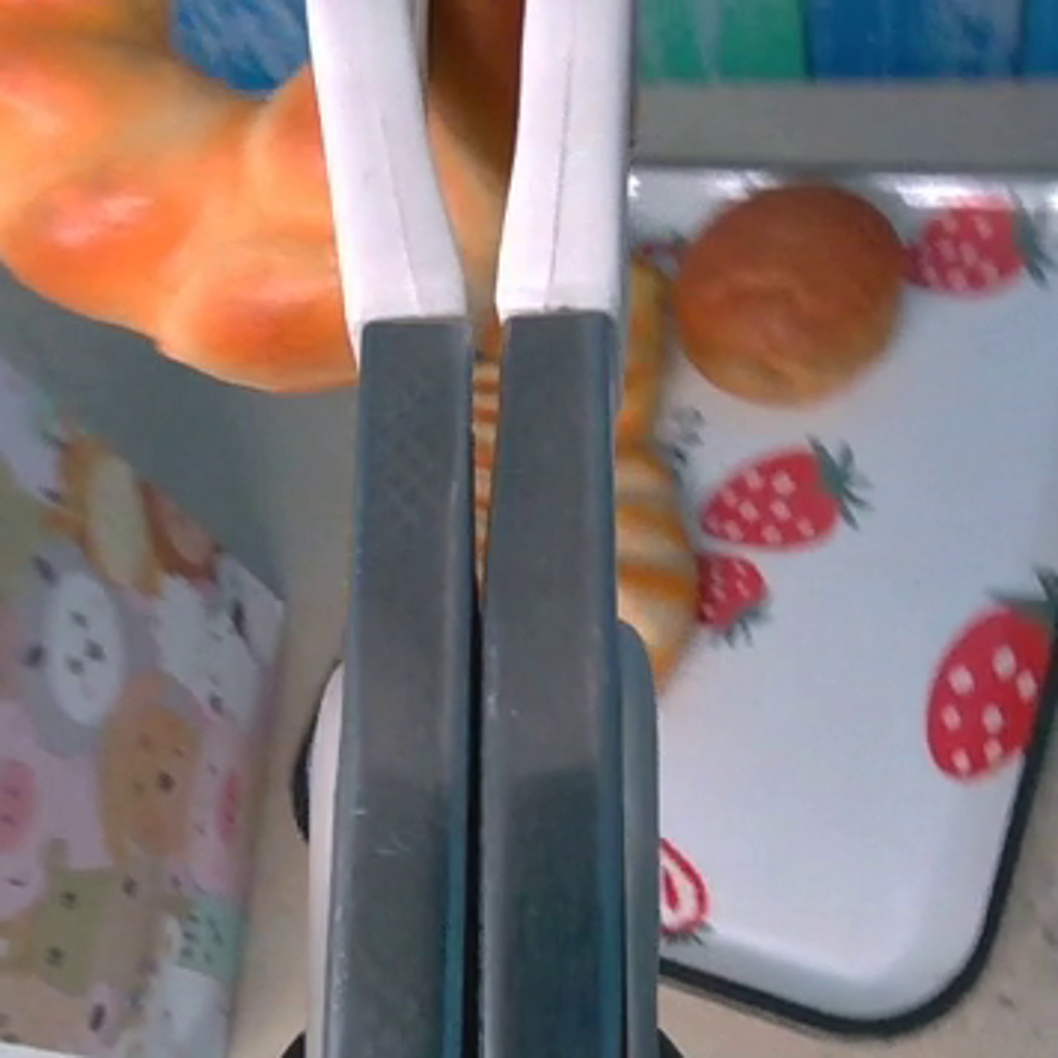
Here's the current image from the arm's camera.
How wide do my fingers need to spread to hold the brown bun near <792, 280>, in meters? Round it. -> 0.09 meters
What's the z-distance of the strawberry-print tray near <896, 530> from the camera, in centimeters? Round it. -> 44 centimeters
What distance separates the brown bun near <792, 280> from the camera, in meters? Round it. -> 0.45 meters
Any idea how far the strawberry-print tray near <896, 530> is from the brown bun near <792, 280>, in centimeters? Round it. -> 10 centimeters
